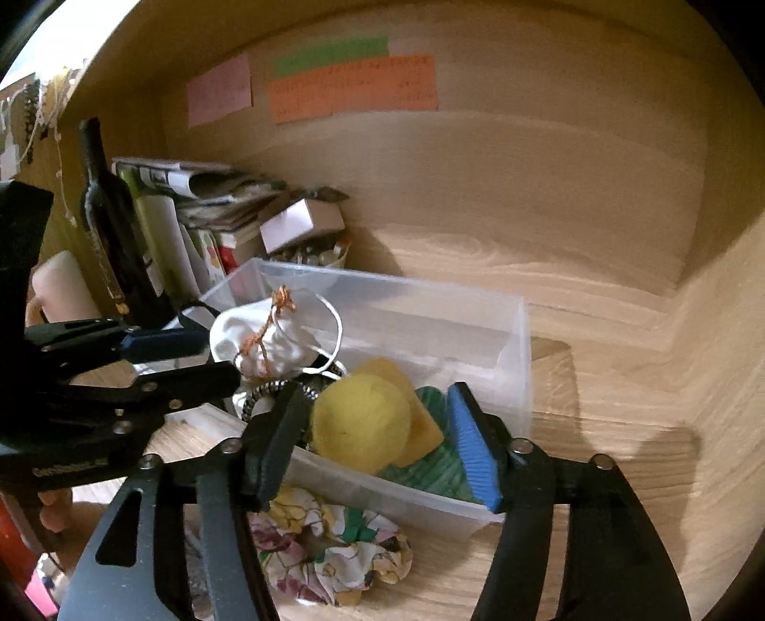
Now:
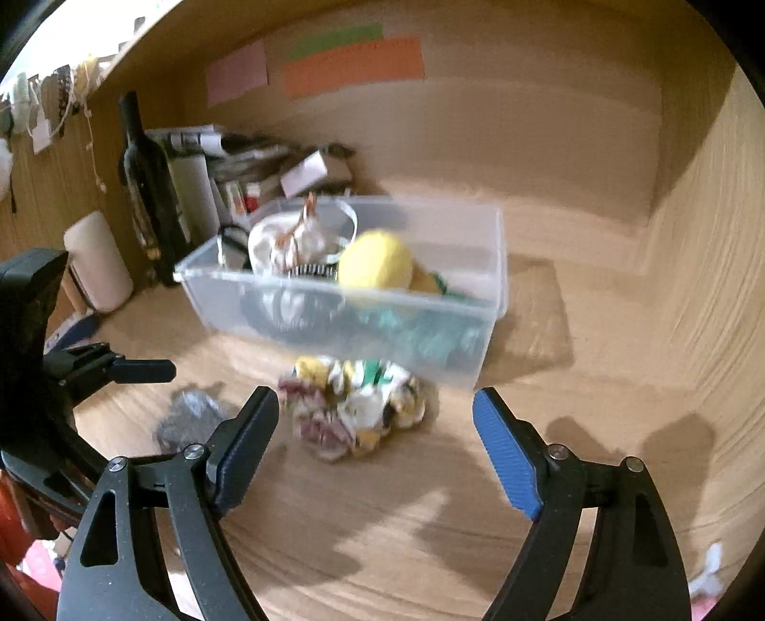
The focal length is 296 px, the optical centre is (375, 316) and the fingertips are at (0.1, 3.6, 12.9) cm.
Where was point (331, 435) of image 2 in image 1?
[309, 592]
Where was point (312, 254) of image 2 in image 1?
[286, 364]
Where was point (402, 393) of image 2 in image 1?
[387, 560]
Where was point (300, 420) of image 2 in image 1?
[276, 575]
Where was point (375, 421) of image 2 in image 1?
[355, 584]
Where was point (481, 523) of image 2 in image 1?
out of view
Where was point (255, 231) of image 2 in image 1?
[217, 325]
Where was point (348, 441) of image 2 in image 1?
[327, 599]
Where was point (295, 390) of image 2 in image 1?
[268, 539]
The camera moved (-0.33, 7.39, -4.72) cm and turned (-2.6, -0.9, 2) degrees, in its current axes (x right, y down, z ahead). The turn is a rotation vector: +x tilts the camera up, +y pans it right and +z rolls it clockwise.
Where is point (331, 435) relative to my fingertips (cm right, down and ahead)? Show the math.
Same point in image 1: (309, 592)
Lens distortion: too large to triangulate
Depth ~ 15.1 cm
Right of the camera ~ -2.4 cm
Down from the camera ~ 6.5 cm
Offset = (right, down, depth) - fingertips = (-2.4, 6.5, 15.1) - (0.1, 3.6, 12.9) = (-2.5, 2.9, 2.2) cm
Between the fingers? no
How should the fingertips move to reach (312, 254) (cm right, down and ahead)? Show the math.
Same point in image 1: (286, 364)
Lens distortion: small
Corrected for the turn = (286, 364) rotated by (2.6, 0.9, -2) degrees = (293, 353)
Shift in y = 353 - 254 = 99 px
Pixels from centre = 353 - 316 = 37 px
Depth = (focal length * move down - pixels from centre * move ahead) / shift = (296 * 7.39 - 37 * (-4.72)) / 99 = (2187.44 - (-174.64)) / 99 = 2362.08 / 99 = 23.9 cm
Right of the camera ~ -5.2 cm
Down from the camera ~ -5.2 cm
Offset = (right, down, depth) - fingertips = (-5.2, -5.2, 23.9) - (0.1, 3.6, 12.9) = (-5.3, -8.8, 11.0) cm
Between the fingers? no
